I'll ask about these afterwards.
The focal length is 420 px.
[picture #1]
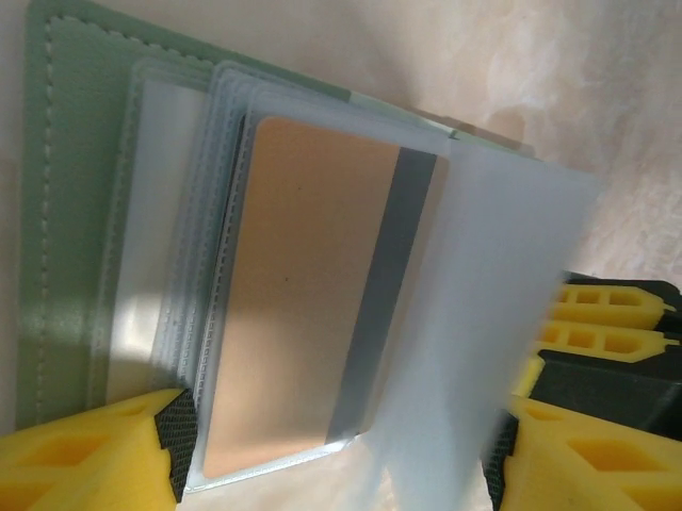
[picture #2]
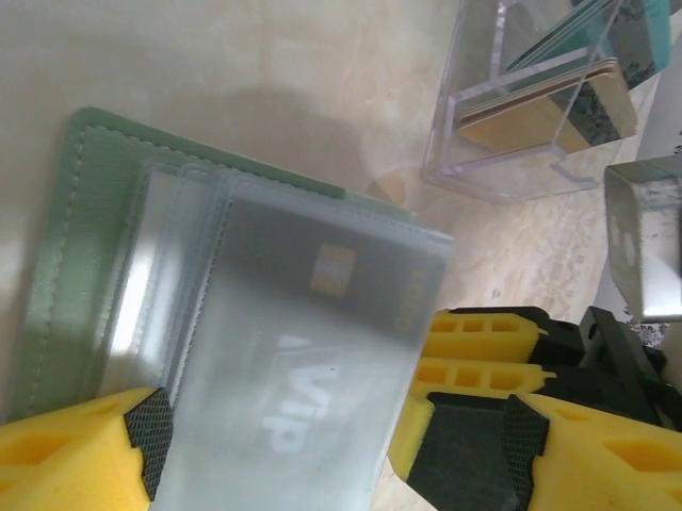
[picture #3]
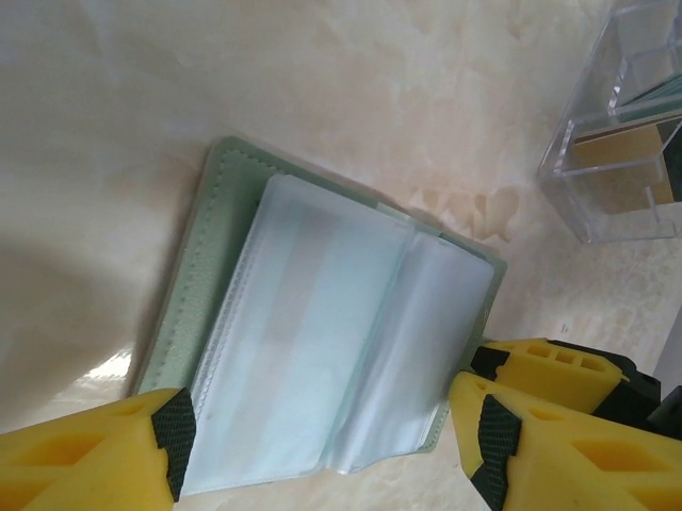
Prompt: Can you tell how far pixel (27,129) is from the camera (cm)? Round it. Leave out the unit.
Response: 8

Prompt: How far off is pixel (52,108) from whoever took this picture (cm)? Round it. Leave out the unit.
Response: 8

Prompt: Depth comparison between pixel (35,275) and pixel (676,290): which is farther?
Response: pixel (676,290)

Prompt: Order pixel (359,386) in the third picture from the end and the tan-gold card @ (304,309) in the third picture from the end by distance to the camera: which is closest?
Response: tan-gold card @ (304,309) in the third picture from the end

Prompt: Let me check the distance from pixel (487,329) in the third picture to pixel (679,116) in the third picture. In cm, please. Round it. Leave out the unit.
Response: 13

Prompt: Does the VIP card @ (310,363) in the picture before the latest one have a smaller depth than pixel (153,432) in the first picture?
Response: No.

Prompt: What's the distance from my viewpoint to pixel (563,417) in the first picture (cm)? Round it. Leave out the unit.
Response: 8

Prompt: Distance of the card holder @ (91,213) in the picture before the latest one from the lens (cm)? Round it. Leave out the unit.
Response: 8

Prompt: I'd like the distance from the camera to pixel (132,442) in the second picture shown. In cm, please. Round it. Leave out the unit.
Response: 8

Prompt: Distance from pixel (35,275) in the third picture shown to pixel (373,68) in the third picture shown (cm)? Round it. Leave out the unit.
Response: 11

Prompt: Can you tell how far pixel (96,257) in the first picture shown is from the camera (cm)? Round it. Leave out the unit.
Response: 8

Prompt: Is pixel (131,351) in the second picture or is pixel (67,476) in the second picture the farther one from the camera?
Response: pixel (131,351) in the second picture

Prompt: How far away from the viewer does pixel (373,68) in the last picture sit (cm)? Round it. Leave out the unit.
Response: 13

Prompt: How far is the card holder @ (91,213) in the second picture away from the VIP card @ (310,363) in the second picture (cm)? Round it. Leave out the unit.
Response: 6

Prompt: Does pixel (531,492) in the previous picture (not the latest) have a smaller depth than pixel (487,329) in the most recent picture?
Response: Yes.

